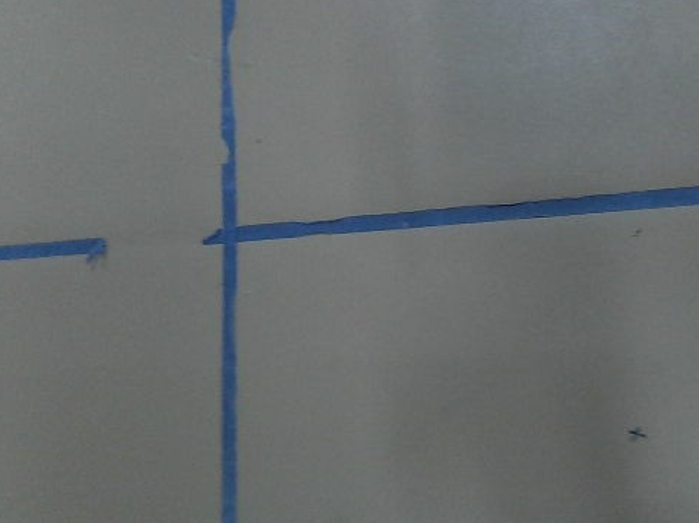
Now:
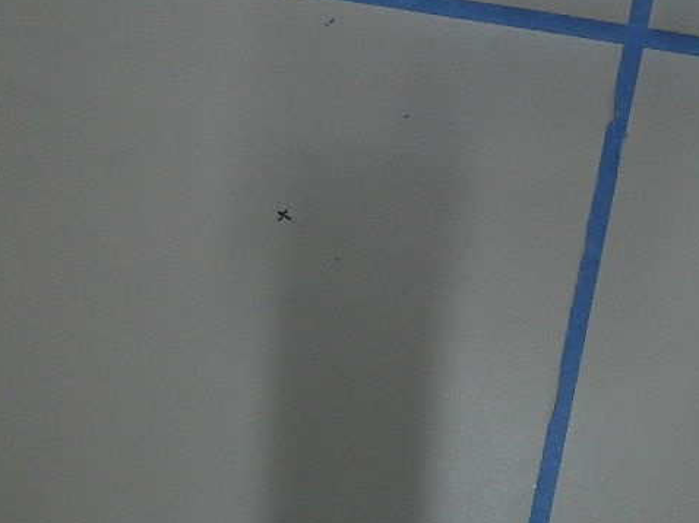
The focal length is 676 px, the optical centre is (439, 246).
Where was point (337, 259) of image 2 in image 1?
out of view
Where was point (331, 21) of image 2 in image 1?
[638, 231]
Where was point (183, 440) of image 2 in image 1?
out of view
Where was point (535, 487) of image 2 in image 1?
out of view
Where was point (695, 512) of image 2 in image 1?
out of view
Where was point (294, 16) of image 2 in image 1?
[600, 236]
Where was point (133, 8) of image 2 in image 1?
[439, 263]
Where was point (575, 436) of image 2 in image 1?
out of view
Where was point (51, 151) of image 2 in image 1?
[388, 417]
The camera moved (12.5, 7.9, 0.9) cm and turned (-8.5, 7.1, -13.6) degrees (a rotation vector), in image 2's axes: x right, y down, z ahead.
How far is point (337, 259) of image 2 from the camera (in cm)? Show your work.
Match in image 1: out of view, so can't triangulate
Depth by eye ≈ 36.8 cm
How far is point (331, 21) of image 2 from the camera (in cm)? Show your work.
Match in image 1: (638, 231)
Lens distortion: small
With the camera's turn undone = (638, 231) rotated by (8.5, -7.1, 13.6) degrees = (562, 169)
Disparity in x = 562 − 331 = 231 px
Pixels from centre = 562 − 439 = 123 px
Depth = (focal length × move right − pixels from centre × move ahead) / disparity = (676 × 12.5 − 123 × 0.9) / 231 = (8450 − 110.7) / 231 = 8339.3 / 231 = 36.1 cm
